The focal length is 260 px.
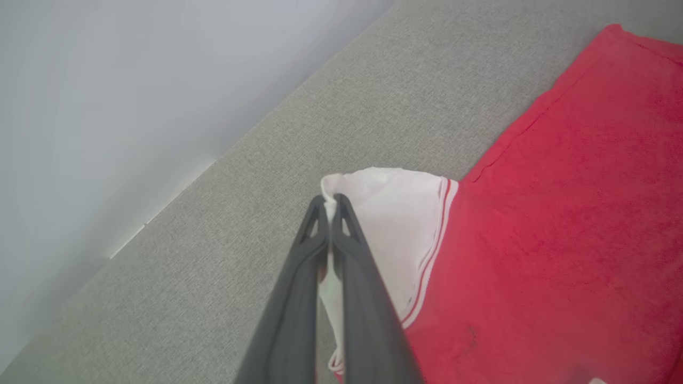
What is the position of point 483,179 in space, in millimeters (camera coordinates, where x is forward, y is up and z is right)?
(236, 4, 128)

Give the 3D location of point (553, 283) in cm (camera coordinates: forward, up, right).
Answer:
(20.1, -7.9, 16.6)

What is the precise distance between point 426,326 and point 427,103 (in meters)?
0.211

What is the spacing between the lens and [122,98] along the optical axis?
1.046 ft

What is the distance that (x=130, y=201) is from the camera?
0.422m

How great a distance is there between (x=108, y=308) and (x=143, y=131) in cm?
23.4

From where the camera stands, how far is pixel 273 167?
0.280 m

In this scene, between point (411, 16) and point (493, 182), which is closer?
point (493, 182)

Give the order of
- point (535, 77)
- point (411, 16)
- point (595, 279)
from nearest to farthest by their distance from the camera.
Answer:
point (595, 279) → point (535, 77) → point (411, 16)

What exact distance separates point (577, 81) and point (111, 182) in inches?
23.82

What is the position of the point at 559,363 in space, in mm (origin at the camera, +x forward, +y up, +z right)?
(185, -134, 161)

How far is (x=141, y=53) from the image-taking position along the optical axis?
0.995ft

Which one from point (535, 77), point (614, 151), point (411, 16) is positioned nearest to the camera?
point (614, 151)

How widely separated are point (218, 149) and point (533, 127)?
470mm

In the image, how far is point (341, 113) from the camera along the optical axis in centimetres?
29.1

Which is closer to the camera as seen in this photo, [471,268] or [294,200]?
[471,268]

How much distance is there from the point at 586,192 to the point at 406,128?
0.166 meters

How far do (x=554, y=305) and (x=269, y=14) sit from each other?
48.1 cm

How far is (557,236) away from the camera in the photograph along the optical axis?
21.2cm

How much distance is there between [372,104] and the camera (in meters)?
0.288

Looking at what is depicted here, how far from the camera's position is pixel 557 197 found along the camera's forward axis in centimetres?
22.2

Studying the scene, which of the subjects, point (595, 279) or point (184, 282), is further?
point (184, 282)

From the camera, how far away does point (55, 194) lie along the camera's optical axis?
1.085ft
